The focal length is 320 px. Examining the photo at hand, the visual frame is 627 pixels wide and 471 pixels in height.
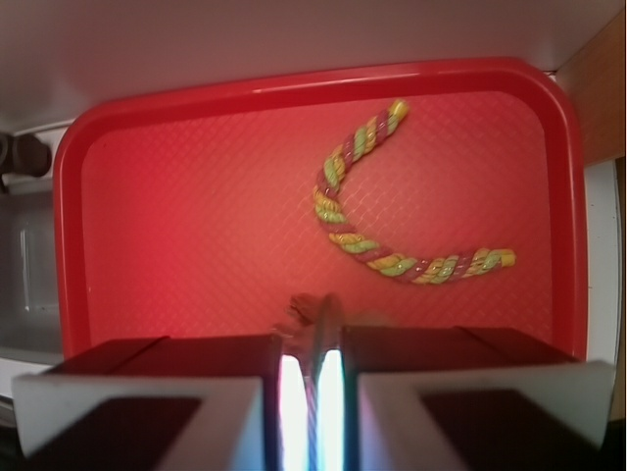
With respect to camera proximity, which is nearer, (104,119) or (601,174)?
(601,174)

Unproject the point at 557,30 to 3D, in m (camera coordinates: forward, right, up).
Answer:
(0.179, 0.163, 0.131)

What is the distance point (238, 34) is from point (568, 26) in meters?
0.20

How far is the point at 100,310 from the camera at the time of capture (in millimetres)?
282

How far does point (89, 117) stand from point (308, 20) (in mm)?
204

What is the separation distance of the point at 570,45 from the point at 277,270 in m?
0.26

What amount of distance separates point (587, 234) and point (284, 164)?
228mm

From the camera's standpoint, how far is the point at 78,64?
214mm

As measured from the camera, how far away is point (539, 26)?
0.584ft

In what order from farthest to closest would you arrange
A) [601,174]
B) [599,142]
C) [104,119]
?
1. [104,119]
2. [601,174]
3. [599,142]

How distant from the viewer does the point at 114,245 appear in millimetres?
279

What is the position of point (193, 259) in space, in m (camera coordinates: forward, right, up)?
(0.267, -0.087, -0.016)

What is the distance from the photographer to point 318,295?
0.823 ft

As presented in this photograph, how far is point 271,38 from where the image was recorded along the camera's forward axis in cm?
20.1

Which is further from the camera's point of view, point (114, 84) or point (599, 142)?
point (114, 84)

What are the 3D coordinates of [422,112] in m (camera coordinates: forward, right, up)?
(0.239, 0.094, 0.096)

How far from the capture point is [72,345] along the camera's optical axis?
10.77 inches

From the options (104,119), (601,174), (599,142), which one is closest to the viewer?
(599,142)

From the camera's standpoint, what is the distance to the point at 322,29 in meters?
0.19

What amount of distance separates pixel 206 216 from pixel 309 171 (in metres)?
0.09

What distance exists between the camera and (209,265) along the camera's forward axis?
265 mm

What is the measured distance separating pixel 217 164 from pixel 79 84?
12.5 centimetres
